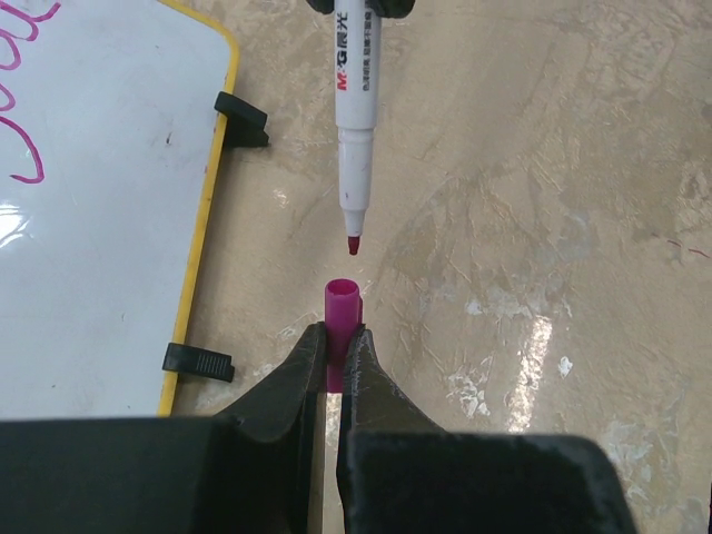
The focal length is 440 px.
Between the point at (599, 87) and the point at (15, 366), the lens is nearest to the point at (15, 366).
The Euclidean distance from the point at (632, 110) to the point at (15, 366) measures 361 mm.
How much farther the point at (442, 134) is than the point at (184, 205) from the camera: 43 mm.
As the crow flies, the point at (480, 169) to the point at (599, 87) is 104 mm.
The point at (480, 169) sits 267 mm from the camera.
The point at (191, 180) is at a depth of 241 mm.
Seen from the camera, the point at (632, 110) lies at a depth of 275 mm.
